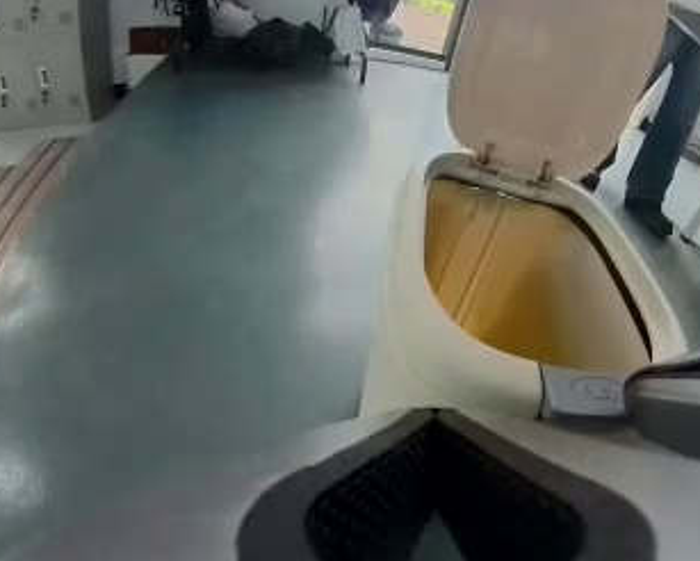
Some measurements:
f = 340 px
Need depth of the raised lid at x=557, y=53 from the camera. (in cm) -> 22.3
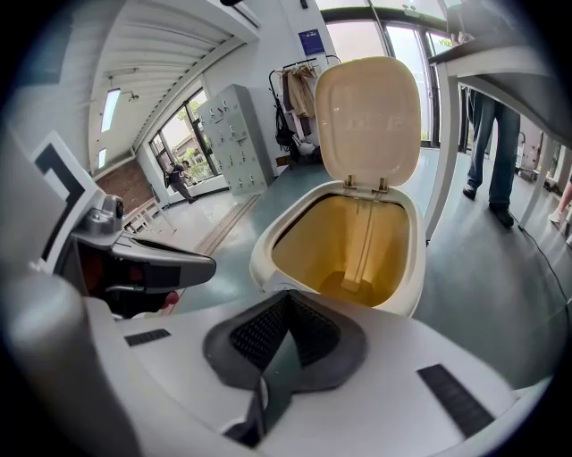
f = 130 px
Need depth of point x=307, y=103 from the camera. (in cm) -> 149.9
